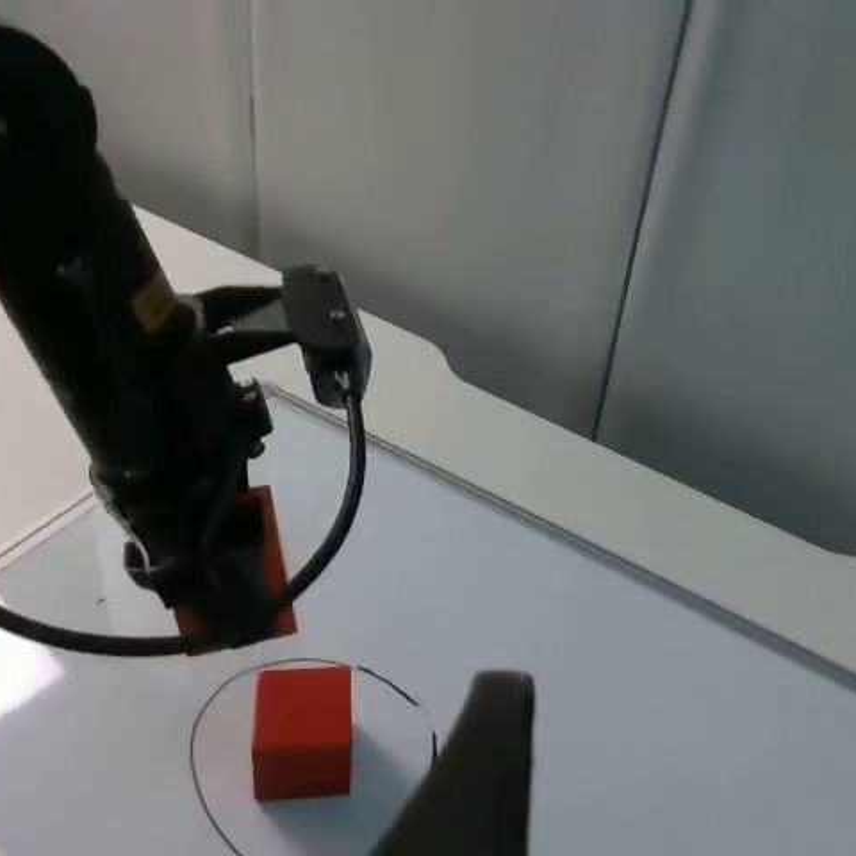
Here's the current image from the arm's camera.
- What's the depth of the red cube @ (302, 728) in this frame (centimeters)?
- Estimated at 55.6 cm.
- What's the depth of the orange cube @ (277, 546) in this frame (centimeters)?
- Estimated at 46.3 cm.
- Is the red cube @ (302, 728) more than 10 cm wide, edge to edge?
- No.
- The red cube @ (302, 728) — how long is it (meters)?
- close to 0.069 m
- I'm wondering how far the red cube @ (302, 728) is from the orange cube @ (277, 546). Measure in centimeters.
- 13.7 cm
